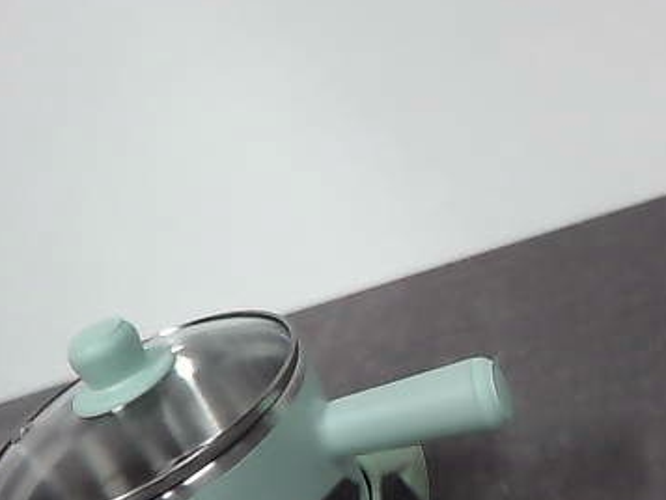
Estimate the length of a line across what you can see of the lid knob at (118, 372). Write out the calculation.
Real span ≈ 4.0 cm
Edge pixels: (93, 323), (132, 400)
Span in pixels = √((132 − 93)² + (400 − 323)²) = 86 px
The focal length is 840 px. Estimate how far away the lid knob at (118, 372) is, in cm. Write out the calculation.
Depth = focal length × real span / span in pixels = 840 × 4.0 / 86 = 39.1 cm
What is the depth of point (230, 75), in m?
0.751
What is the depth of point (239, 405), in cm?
34.1
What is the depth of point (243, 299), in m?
0.854
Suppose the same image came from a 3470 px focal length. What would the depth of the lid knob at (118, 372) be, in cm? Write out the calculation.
Depth = focal length × real span / span in pixels = 3470 × 4.0 / 86 = 161.4 cm
